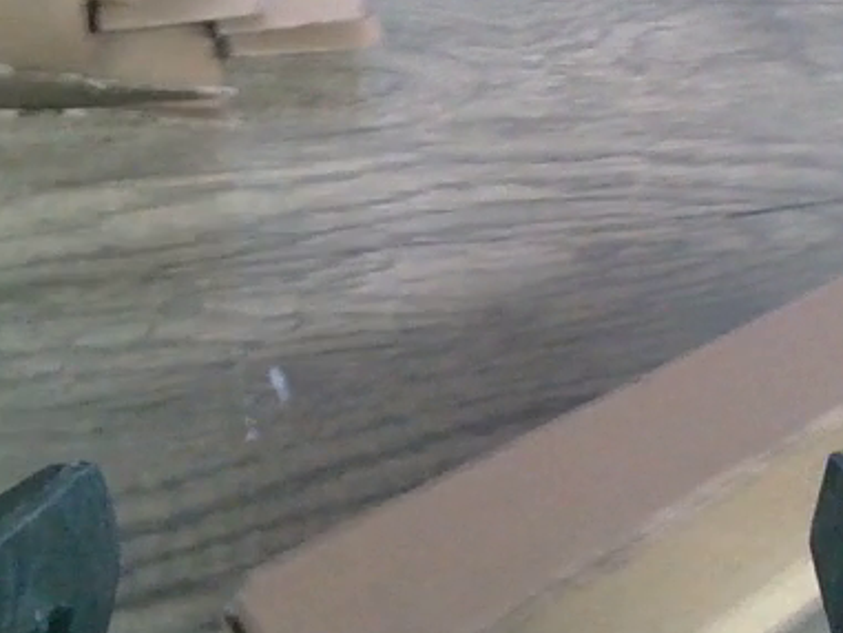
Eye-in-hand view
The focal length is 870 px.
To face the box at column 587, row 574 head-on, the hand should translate 1 inch right and 2 inches down.
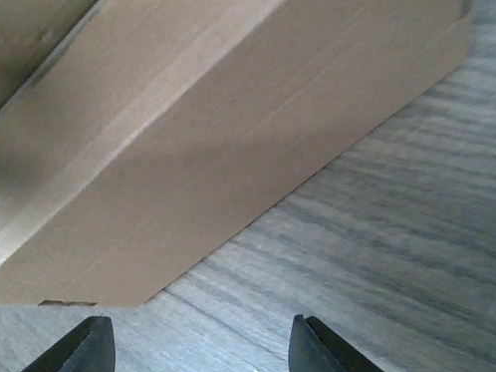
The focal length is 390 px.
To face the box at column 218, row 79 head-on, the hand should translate 0 inches right and 2 inches up.
